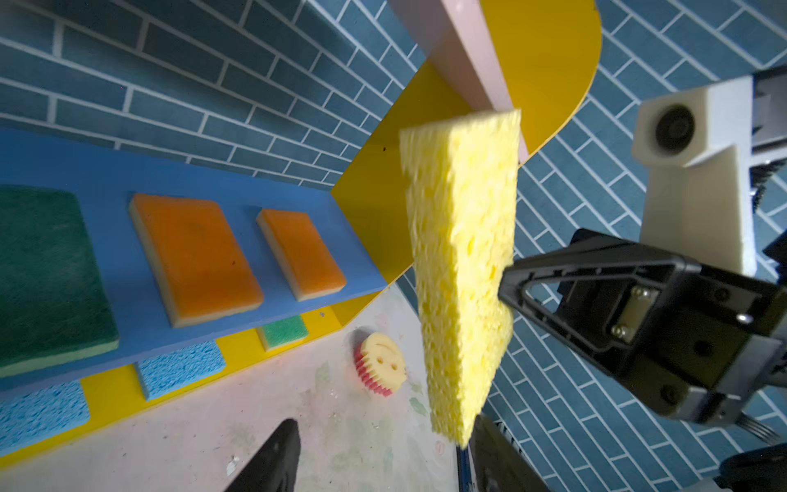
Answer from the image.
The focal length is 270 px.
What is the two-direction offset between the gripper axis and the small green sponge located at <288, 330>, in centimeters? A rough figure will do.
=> In the gripper frame, pointing the fingers straight at the small green sponge located at <288, 330> calls for a shift of 14 centimeters left and 18 centimeters down.
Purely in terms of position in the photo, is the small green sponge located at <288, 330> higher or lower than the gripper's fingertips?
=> The small green sponge located at <288, 330> is higher in the photo.
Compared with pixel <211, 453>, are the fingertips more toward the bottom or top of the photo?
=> The fingertips are closer to the top edge than pixel <211, 453>.
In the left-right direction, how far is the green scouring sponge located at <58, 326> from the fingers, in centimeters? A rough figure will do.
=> Measured left/right from the fingertips, the green scouring sponge located at <58, 326> sits 19 centimeters left.
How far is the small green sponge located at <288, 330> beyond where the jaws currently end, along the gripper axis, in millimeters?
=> Only counting the approach direction, the small green sponge located at <288, 330> is forward of the fingertip plane by 279 millimeters.
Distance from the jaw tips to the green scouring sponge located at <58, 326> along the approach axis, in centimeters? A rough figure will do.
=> The remaining forward travel before the fingers are even with the green scouring sponge located at <58, 326> is 7 centimeters.
